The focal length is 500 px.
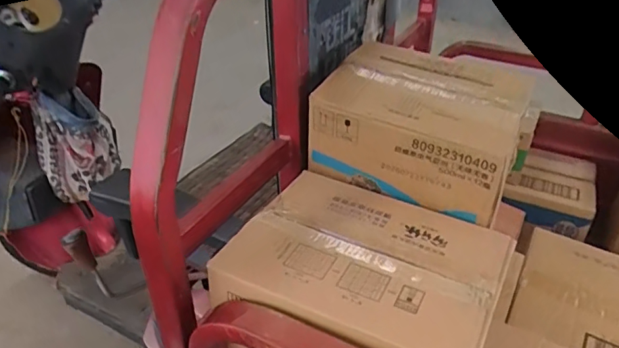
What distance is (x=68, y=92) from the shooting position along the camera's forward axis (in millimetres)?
1222

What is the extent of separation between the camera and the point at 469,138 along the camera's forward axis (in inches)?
24.34

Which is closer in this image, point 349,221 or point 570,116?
point 349,221

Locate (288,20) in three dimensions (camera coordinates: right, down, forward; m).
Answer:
(-0.028, -0.202, 0.661)

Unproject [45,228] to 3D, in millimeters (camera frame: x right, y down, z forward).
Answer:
(-769, 158, 1464)

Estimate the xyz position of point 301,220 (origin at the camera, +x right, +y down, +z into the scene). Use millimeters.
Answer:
(-10, 60, 648)

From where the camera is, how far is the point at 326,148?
0.718 metres

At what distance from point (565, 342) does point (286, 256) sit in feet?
1.605

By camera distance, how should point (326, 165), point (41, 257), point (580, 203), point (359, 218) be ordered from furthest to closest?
point (41, 257) → point (580, 203) → point (326, 165) → point (359, 218)

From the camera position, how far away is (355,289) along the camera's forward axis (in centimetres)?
55.9

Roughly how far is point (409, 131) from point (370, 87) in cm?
8.7

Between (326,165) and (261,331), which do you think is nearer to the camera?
(261,331)

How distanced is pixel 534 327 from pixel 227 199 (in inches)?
20.75

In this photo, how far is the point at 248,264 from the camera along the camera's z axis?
58.4 centimetres

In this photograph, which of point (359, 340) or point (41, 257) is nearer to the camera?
point (359, 340)

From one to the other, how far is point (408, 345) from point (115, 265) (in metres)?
1.359

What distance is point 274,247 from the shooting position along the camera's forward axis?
600 millimetres

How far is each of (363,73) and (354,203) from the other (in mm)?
177

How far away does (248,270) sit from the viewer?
58.0cm

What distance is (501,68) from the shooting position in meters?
0.733

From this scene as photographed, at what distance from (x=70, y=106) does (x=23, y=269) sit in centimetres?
111.7

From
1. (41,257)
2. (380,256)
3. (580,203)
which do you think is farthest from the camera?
(41,257)

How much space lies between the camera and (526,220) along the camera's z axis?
1107 millimetres
